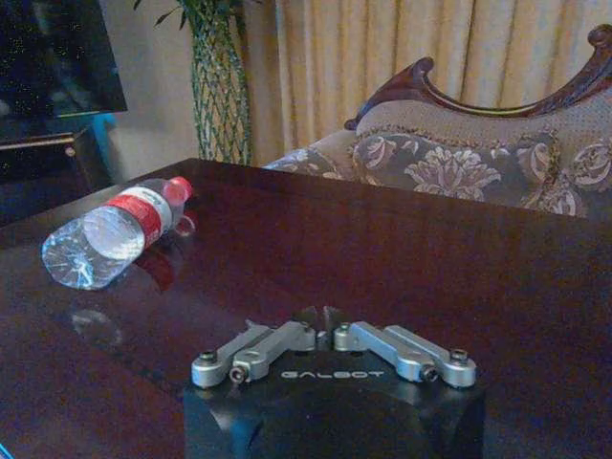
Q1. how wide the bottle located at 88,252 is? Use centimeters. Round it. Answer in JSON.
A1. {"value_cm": 5}

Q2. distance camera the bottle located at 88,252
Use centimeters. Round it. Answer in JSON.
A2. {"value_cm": 31}

